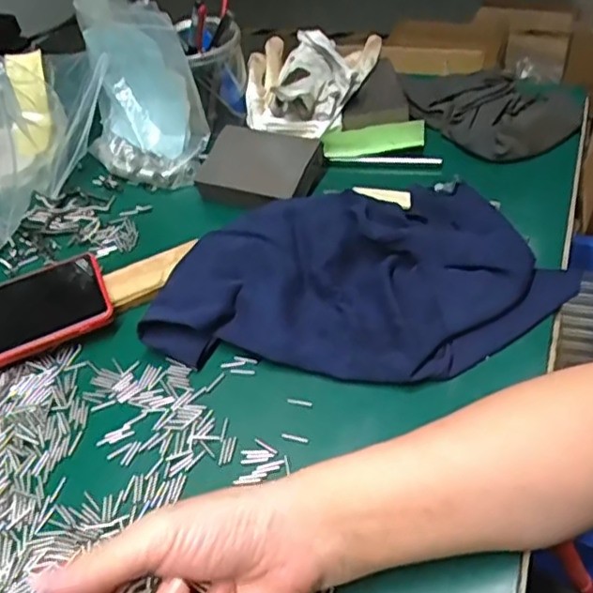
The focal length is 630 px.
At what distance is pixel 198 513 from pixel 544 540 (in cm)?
17.4

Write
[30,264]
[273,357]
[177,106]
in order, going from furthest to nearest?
[177,106] → [30,264] → [273,357]

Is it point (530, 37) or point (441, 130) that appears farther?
point (530, 37)

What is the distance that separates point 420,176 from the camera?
1.886 feet

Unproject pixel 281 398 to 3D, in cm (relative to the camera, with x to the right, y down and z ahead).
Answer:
(-1.0, 6.8, 41.7)

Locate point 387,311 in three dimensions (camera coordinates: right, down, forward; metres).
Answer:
(0.064, 0.011, 0.439)

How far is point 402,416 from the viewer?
1.307 feet

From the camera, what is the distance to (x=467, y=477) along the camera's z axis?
0.305m

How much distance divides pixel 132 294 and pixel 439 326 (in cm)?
23.4

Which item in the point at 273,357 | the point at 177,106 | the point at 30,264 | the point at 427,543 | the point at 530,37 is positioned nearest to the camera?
the point at 427,543

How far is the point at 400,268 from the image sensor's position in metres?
0.456

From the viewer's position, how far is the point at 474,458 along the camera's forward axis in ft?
1.009

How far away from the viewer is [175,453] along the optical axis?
1.304ft

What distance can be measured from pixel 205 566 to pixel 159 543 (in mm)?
23

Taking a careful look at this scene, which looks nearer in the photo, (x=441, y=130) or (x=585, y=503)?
(x=585, y=503)

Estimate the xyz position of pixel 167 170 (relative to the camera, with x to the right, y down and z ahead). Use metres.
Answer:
(-0.122, -0.119, 0.591)

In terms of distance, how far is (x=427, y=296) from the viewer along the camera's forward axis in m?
0.435

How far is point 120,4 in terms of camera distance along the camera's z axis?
566mm

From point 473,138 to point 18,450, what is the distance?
45.0cm

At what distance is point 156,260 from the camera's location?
0.505m

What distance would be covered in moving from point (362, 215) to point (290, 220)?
0.184ft

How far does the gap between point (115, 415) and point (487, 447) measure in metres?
0.245

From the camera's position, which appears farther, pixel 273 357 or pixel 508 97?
pixel 508 97
